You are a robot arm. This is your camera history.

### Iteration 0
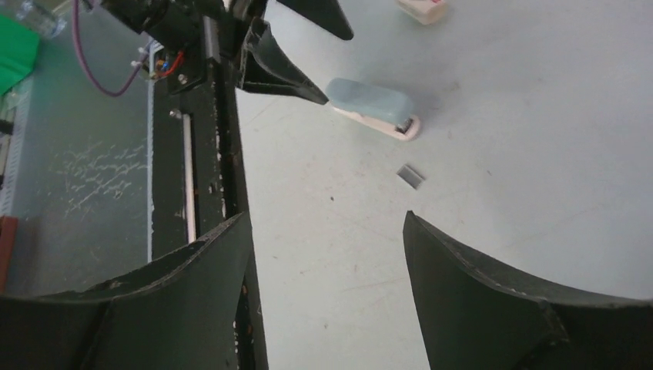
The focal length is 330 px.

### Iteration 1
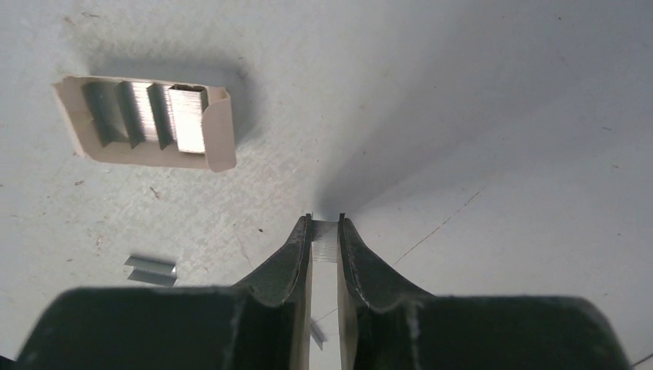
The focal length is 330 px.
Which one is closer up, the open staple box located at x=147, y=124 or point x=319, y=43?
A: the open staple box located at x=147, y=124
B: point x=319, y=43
B
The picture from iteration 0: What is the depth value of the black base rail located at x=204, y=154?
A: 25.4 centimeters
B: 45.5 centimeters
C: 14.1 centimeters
B
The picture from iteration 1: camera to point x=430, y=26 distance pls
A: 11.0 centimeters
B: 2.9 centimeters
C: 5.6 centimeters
A
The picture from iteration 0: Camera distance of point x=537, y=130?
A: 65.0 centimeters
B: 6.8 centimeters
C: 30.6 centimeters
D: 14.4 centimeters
C
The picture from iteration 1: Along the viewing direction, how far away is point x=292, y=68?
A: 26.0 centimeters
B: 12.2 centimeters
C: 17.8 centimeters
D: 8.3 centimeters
B
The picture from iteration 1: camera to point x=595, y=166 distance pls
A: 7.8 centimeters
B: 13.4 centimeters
B
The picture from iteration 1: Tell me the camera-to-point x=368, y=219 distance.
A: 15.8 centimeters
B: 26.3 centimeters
A
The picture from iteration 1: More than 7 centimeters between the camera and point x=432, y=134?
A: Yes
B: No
A
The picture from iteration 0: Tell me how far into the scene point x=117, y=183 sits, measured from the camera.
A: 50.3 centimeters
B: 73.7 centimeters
A
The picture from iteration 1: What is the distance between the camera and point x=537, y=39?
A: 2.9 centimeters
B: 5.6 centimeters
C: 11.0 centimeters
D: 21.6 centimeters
C
